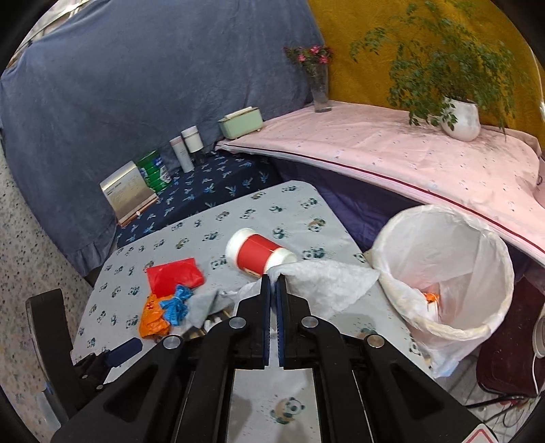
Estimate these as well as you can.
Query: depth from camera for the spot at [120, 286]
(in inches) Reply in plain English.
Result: The distance from the camera to the spot at [120, 286] comes out to 15.9 inches.
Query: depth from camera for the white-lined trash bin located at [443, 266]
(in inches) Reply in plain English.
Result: The distance from the camera to the white-lined trash bin located at [443, 266] comes out to 13.5 inches.
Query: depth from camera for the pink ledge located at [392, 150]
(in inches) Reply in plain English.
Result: The distance from the camera to the pink ledge located at [392, 150] comes out to 18.5 inches.
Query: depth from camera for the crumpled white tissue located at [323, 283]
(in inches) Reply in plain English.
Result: The distance from the camera to the crumpled white tissue located at [323, 283] comes out to 5.1 inches.
